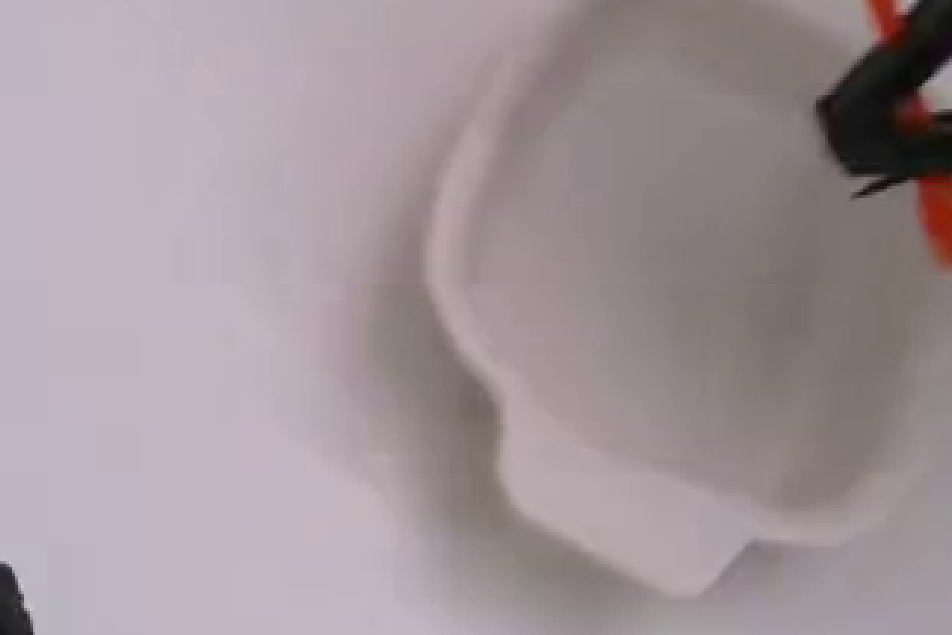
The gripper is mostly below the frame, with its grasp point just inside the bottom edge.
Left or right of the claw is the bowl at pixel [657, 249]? right
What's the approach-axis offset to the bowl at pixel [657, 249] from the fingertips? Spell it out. twenty-five centimetres
